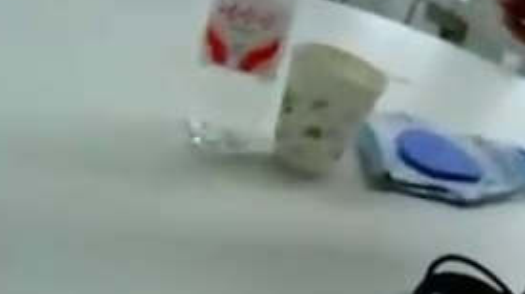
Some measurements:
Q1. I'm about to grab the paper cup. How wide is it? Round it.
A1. approximately 5 centimetres

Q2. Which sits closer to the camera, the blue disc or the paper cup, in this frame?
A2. the paper cup

